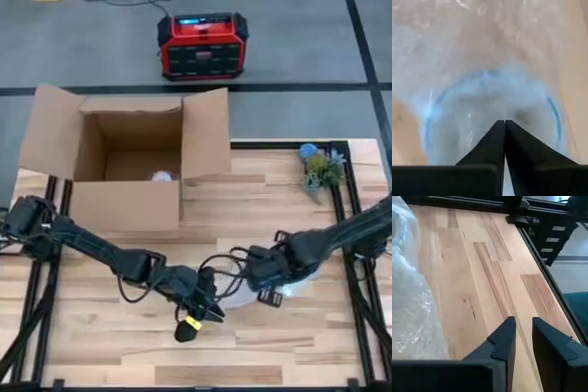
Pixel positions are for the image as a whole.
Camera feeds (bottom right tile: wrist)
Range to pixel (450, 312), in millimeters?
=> approx. 252 millimeters
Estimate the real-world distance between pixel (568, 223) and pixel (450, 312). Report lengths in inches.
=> approx. 18.0 inches
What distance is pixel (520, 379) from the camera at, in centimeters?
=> approx. 21.1 centimeters
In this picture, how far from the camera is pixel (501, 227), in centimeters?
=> approx. 41.4 centimeters
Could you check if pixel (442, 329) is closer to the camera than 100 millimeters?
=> no
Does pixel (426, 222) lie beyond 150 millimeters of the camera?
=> yes
